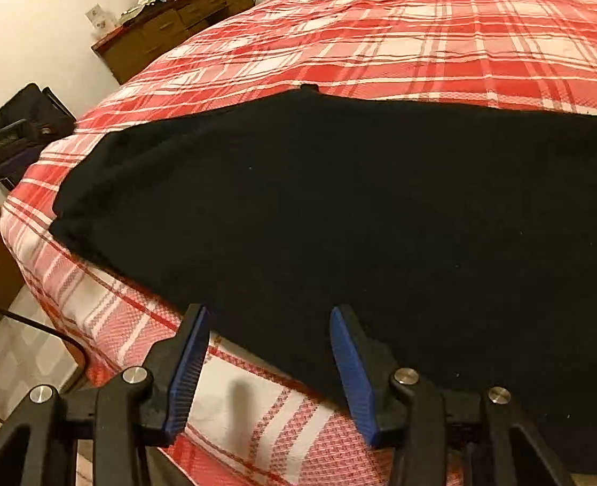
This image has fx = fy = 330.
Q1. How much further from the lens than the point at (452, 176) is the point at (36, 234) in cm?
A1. Approx. 14.9 centimeters.

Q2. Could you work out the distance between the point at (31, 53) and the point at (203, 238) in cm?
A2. Approx. 228.7 centimeters.

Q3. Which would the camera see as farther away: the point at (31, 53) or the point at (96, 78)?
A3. The point at (96, 78).

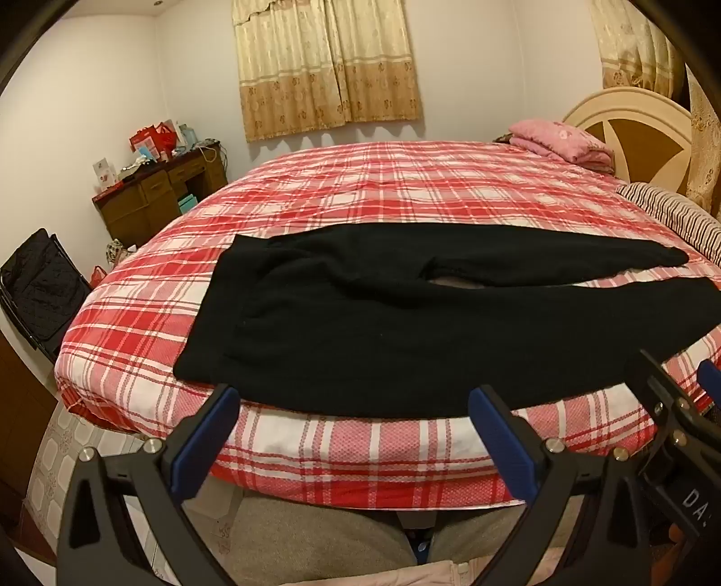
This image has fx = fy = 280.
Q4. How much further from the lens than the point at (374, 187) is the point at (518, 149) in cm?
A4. Approx. 46.2 centimeters.

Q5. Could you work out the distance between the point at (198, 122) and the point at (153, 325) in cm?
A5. Approx. 273.6 centimeters.

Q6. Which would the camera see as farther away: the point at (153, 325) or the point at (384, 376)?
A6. The point at (153, 325).

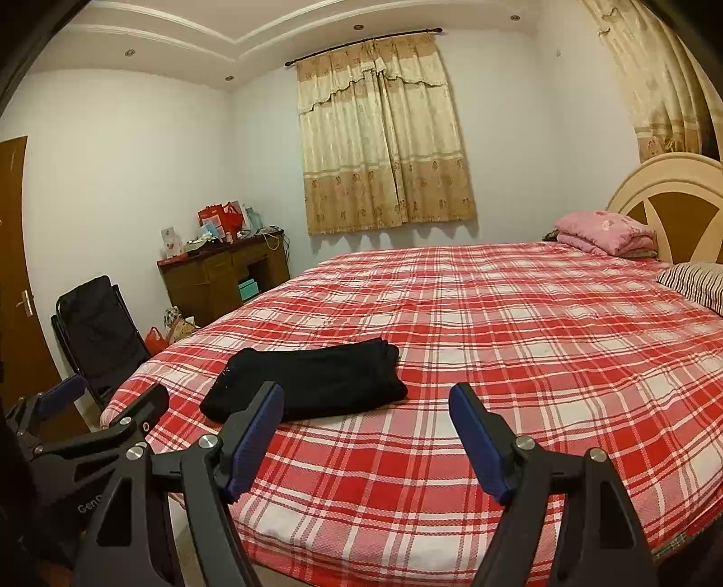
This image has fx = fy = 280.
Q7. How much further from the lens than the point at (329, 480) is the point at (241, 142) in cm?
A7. Approx. 219.4 centimeters.

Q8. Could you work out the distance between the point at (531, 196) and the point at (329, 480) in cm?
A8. Approx. 253.3 centimeters.

